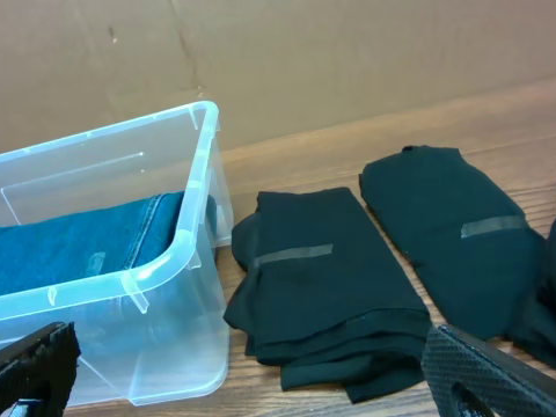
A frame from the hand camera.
(1) Where along the depth axis is the spot at 282,368, counting from the camera in centimeters? Leave out the unit.
Solution: 27.1
(2) What depth would a depth sensor at the camera report for the spot at 67,286 in centimeters? Leave out the unit.
Solution: 18.8
(3) The spot at 333,213 and the spot at 282,368: distance in centimeters? Leave out the unit.
Solution: 15.6
(4) In this picture, how far from the camera is the spot at 500,389 in centimeters? Leave out the unit.
Solution: 7.1
(5) Estimate the depth separation of the spot at 333,213 relative to the spot at 497,299. Answer in centimeters. Leave out the unit.
Solution: 8.9
(6) Identify whichever of the spot at 365,313 and the spot at 488,134 lies farther from the camera.
Solution: spot at 488,134
(7) How far from the spot at 500,389 is the spot at 67,286 in centimeters? Leave out the unit.
Solution: 19.0
